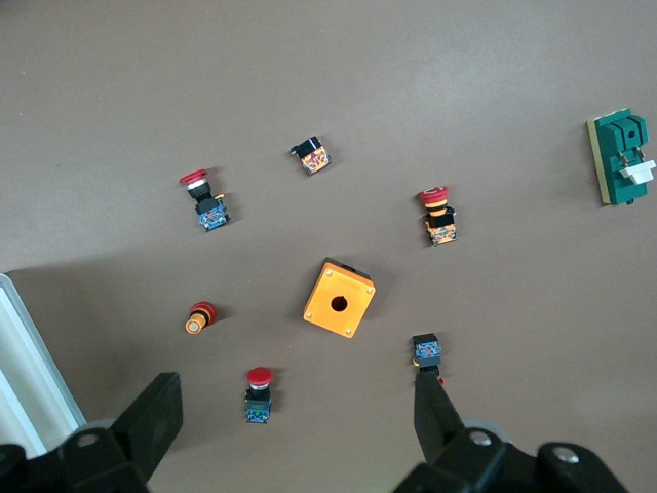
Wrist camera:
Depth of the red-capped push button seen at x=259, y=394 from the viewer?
23.5 inches
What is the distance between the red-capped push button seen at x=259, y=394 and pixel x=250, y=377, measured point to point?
1.2 inches
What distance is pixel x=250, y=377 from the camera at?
23.2 inches
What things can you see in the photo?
Red-topped buttons, small blue and orange parts, an orange box, a green part, a white tray
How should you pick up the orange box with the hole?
Grip it by two opposite sides.
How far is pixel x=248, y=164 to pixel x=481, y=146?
12.7 inches
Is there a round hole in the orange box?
Yes, there is a round hole in the orange box.
